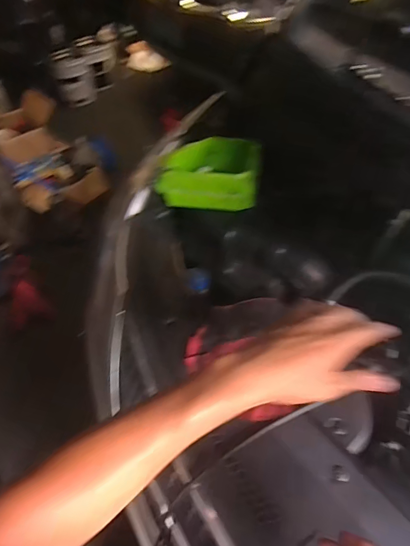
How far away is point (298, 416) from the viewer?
1.673 feet

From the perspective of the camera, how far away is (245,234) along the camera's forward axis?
2.962 feet

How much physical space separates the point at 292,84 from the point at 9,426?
1.771 meters

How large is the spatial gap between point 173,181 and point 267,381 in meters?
0.555

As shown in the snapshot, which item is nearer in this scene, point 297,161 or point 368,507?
point 368,507

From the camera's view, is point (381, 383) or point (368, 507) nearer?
point (381, 383)

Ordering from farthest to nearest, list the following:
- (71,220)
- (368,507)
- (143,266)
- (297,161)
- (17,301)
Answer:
1. (71,220)
2. (17,301)
3. (297,161)
4. (143,266)
5. (368,507)

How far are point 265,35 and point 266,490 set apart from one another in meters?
0.906

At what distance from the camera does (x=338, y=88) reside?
768mm

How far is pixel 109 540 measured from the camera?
1.227m

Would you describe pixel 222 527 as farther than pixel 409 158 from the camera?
No

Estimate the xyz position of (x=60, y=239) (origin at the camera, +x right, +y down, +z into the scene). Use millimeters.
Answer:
(-848, -198, 2284)

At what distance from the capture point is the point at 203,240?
2.946ft

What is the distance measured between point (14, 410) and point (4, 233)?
2.727 ft

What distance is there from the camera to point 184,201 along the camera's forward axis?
831 mm

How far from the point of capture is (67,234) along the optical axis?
2.317 metres

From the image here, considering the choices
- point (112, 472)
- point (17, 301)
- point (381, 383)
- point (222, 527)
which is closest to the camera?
point (112, 472)

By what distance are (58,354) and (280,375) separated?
5.690 ft

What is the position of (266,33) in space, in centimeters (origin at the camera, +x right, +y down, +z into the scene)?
(13.9, -53.9, 87.9)

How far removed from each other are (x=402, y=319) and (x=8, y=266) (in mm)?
1552

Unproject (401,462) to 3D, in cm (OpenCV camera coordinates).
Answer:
(29.3, 28.2, 57.8)

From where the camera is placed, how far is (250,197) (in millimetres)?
798

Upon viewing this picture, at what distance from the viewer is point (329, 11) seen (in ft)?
2.674
